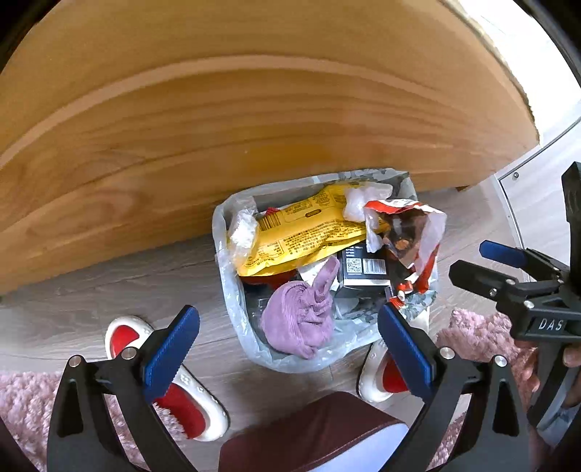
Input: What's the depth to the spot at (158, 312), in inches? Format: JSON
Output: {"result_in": 12.8}
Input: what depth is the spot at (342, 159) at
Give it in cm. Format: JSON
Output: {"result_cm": 21.8}
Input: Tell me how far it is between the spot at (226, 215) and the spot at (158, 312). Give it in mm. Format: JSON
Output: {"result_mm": 253}
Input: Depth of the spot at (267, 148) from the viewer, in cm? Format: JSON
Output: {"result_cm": 16.9}
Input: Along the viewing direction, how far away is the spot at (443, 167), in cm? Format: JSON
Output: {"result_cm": 32.1}
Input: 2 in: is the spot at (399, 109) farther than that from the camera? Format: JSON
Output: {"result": true}
